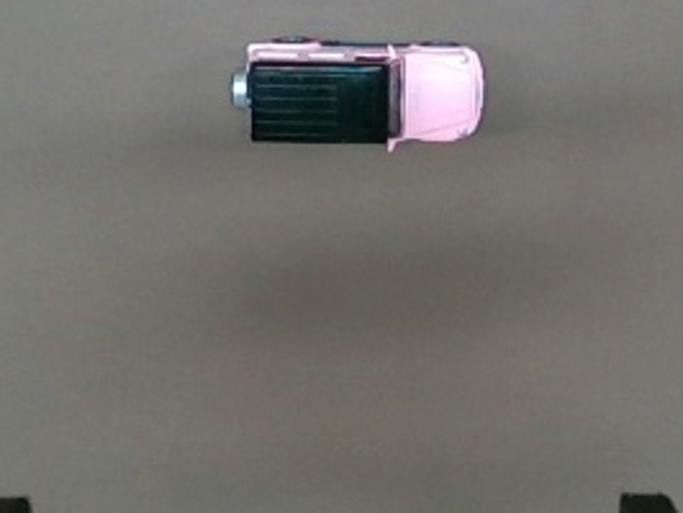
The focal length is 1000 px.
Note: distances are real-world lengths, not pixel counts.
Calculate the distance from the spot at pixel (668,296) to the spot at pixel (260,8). 285 mm.
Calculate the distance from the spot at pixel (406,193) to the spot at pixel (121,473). 247 mm.
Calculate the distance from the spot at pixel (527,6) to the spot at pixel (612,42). 51 mm.
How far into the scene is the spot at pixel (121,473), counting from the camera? 631 mm.
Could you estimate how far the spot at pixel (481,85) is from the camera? 514 mm.
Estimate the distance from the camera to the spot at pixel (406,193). 564 mm.
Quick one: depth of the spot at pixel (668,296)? 575 mm.
